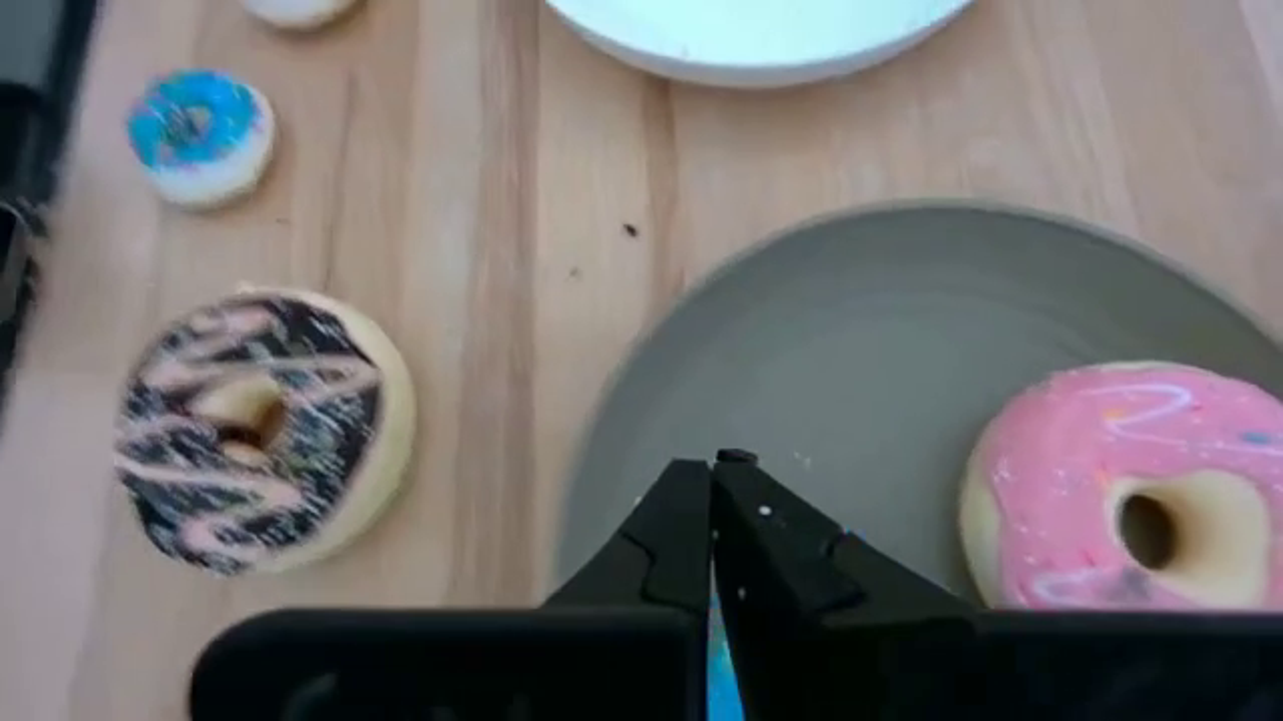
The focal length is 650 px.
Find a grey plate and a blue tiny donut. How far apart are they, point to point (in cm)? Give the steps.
Grey plate: at (838, 359), depth ≈ 18.1 cm
Blue tiny donut: at (197, 113), depth ≈ 22.0 cm
Gap across the image ≈ 22.4 cm
Depth gap = 22.0 − 18.1 = 3.9 cm
Total distance = √(gap across the image² + depth gap²) = √(22.4² + 3.9²) = 22.7 cm
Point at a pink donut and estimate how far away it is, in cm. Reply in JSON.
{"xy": [1125, 481], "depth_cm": 13.9}
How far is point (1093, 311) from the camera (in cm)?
17.0
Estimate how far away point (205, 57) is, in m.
0.250
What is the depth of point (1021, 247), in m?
0.179
